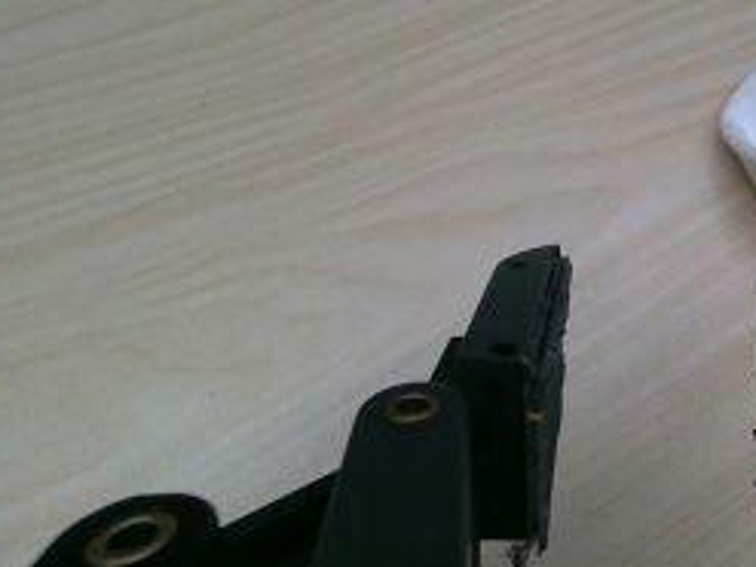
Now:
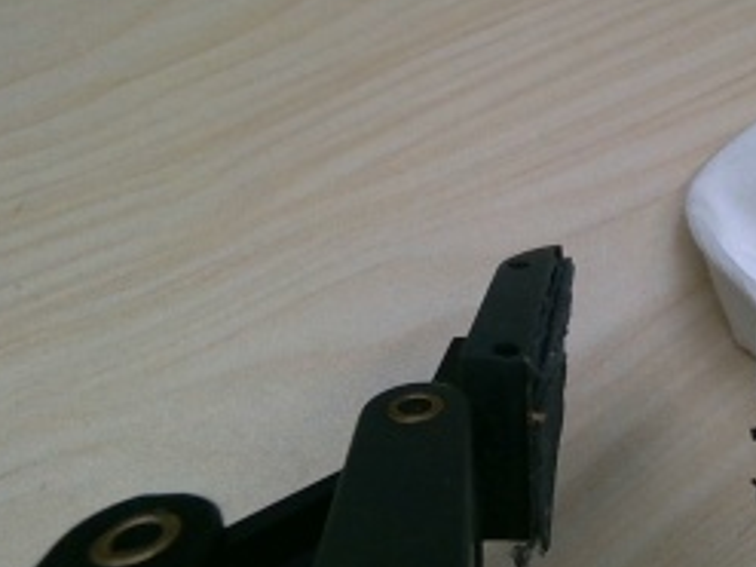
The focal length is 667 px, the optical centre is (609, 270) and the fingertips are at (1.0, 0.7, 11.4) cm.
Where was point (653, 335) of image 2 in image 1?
[697, 220]
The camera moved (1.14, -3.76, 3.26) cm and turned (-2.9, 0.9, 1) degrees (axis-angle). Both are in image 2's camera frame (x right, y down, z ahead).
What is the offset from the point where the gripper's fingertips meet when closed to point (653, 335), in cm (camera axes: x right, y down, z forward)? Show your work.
Same point in image 1: (697, 220)
Lens distortion: small
Corrected for the turn = (697, 220) rotated by (2.9, -0.9, -1) degrees = (686, 185)
Parallax in y = 185 - 335 = -150 px
Pixels from centre = 185 - 270 = -85 px
Depth = (focal length · move down - pixels from centre · move ahead) / parallax = (667 · (-3.76) - (-85) · 3.26) / (-150) = (-2507.92 - (-277.1)) / (-150) = -2230.82 / (-150) = 14.9 cm
Right of the camera = (x - centre x) · depth / focal length = (653 - 609) · 14.9 / 667 = 1.0 cm
Down from the camera = (y - centre y) · depth / focal length = (335 - 270) · 14.9 / 667 = 1.5 cm
From the fingertips = (right, down, depth) - fingertips = (1.0, 1.5, 14.9) - (1.0, 0.7, 11.4) = (0.0, 0.8, 3.5) cm
Between the fingers? no
